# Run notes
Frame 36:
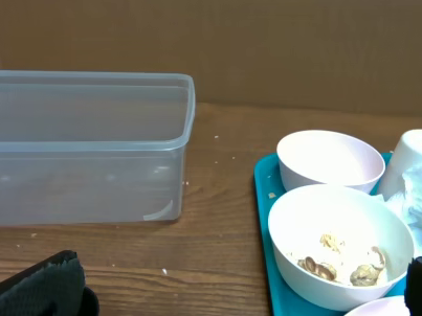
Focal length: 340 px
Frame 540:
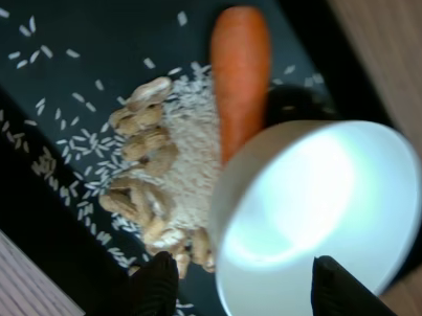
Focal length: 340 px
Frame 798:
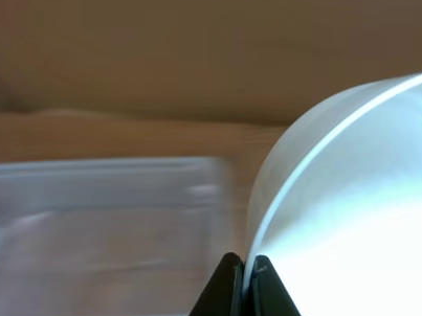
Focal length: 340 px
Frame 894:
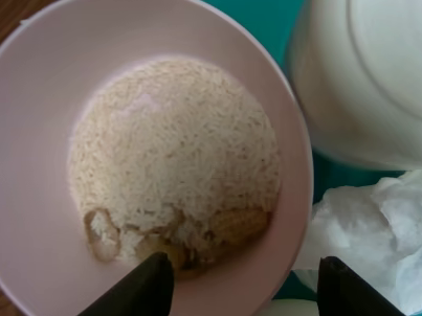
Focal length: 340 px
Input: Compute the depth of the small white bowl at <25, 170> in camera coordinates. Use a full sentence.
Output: Judging by eye, the small white bowl at <25, 170> is 13.6 cm from the camera.
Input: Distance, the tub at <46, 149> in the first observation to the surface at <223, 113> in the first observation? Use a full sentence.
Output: From the tub at <46, 149> in the first observation to the surface at <223, 113> in the first observation it is 32.7 cm.
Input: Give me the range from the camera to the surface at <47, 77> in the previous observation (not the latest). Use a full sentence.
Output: Looking through the camera, the surface at <47, 77> in the previous observation (not the latest) is about 56.8 cm away.
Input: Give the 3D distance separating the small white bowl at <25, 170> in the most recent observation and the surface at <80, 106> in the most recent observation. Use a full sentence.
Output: The straight-line distance between the small white bowl at <25, 170> in the most recent observation and the surface at <80, 106> in the most recent observation is 3.2 cm.
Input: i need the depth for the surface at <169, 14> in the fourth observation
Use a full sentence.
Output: The surface at <169, 14> in the fourth observation lies at roughly 11.4 cm from the camera.
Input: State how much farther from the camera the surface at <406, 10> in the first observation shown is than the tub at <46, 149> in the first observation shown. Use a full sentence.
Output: The surface at <406, 10> in the first observation shown is more remote from the camera than the tub at <46, 149> in the first observation shown by 19.7 cm.
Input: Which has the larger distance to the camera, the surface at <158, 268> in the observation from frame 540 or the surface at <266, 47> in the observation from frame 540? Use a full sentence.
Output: Comparing how far the surface at <158, 268> in the observation from frame 540 and the surface at <266, 47> in the observation from frame 540 are from the camera, the farther is the surface at <266, 47> in the observation from frame 540.
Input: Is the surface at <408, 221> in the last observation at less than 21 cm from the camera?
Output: Yes
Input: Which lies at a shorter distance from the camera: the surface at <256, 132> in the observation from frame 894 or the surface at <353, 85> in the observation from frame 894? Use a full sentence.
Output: When the surface at <256, 132> in the observation from frame 894 and the surface at <353, 85> in the observation from frame 894 are compared by distance to the camera, the closer is the surface at <353, 85> in the observation from frame 894.
